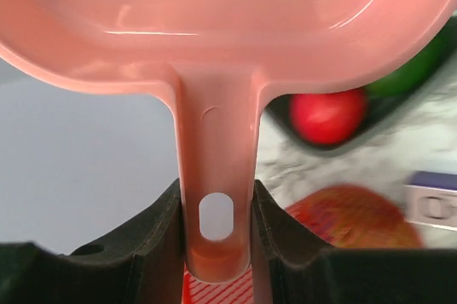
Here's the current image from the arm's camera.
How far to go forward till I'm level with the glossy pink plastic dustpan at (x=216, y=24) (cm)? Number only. 2.4
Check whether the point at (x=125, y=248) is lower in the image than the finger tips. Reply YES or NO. YES
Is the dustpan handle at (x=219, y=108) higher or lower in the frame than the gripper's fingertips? higher
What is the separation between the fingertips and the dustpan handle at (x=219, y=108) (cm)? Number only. 5.6
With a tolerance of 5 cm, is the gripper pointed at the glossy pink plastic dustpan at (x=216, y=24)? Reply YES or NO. NO
